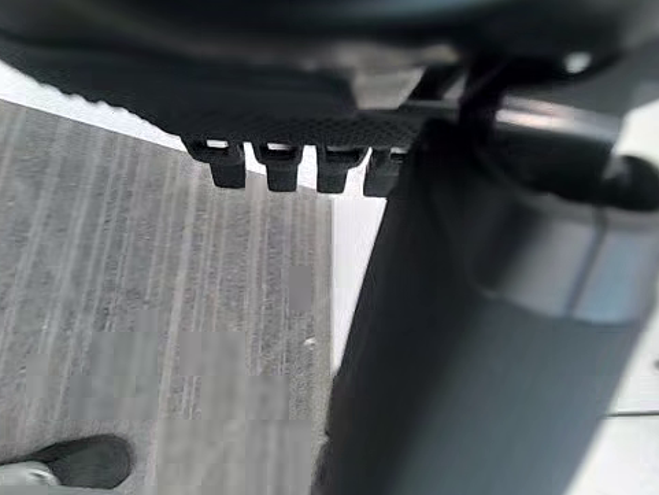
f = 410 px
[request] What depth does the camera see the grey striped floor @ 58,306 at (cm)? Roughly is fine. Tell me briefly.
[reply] About 53cm from the camera.
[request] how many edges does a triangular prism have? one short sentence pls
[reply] A triangular prism has nine edges.
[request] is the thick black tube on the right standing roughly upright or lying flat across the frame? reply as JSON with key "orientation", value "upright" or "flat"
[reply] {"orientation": "upright"}
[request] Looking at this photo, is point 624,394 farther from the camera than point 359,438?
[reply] yes
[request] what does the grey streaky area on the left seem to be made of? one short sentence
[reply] It looks like woven or tufted carpet fabric.
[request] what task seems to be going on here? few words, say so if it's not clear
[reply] Not clear from this view
